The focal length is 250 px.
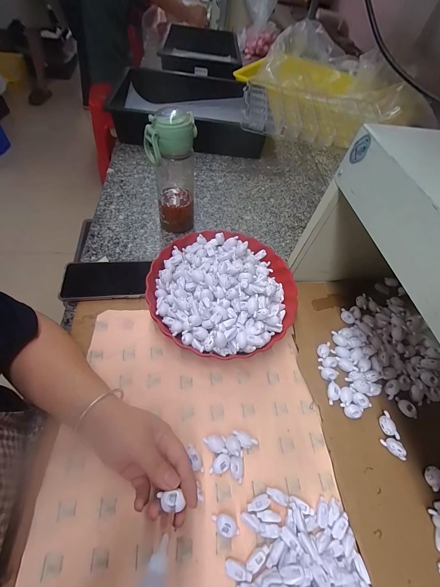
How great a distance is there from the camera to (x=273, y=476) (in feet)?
1.04

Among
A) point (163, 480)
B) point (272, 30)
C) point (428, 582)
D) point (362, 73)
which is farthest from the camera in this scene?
point (272, 30)

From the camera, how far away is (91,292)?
406 millimetres

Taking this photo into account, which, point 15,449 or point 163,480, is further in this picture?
point 15,449

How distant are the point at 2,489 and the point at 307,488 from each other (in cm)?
33.1

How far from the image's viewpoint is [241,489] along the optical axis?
0.30 meters

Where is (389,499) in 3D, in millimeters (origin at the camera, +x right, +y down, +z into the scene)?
(207, 251, 302)

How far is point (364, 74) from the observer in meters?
0.84

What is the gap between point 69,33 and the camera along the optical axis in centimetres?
170.9

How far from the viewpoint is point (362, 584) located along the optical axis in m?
0.26

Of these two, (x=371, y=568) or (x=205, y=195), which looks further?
(x=205, y=195)

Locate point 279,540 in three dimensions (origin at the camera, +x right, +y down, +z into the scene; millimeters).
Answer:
(66, 275, 276)

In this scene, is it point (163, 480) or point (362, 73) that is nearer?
point (163, 480)

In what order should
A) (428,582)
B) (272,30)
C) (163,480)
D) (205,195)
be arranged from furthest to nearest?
1. (272,30)
2. (205,195)
3. (428,582)
4. (163,480)

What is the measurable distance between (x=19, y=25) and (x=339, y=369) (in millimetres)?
2735

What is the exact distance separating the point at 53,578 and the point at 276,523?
23.7 cm

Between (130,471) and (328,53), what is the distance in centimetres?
143.0

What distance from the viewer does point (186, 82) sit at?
786 millimetres

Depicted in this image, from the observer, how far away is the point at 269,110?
0.67m

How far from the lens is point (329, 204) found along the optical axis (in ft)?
1.06

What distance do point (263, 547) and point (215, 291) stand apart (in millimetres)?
306

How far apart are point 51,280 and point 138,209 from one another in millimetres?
1168

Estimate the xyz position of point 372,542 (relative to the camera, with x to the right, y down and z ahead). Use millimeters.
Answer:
(173, 282, 280)
